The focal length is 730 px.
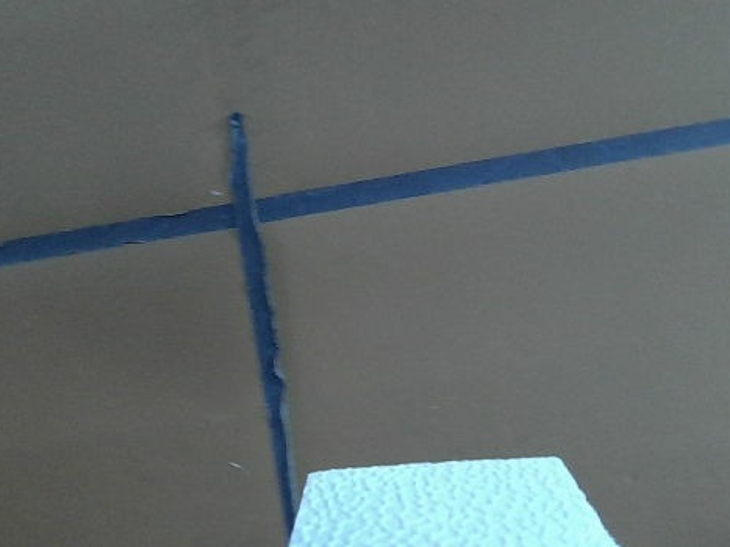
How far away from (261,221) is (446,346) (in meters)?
0.09

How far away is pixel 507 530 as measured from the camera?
0.331ft

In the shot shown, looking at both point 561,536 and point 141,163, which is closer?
point 561,536

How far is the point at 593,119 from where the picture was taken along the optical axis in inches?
11.19

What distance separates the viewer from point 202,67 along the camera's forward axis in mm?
286

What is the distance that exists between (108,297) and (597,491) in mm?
215

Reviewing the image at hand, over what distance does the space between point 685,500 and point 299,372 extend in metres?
0.17

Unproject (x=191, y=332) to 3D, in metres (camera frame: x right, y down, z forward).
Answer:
(-0.069, 0.024, 0.295)

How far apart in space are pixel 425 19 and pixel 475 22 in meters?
0.02

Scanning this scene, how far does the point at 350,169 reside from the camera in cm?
28.8

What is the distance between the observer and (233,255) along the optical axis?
0.958 ft

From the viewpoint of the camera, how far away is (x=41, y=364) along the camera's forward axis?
297 millimetres

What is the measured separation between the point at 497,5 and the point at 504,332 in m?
0.13

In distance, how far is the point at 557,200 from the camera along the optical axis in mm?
287

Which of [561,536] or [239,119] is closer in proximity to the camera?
[561,536]

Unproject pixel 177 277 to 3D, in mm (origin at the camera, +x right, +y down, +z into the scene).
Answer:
(-74, 2, 293)

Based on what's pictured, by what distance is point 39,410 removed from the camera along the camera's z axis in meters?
0.30

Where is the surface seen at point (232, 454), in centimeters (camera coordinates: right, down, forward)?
(-5.4, 7.4, 29.8)

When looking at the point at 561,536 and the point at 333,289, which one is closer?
the point at 561,536

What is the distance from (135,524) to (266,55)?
7.74 inches

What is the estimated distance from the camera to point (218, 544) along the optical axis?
0.989ft
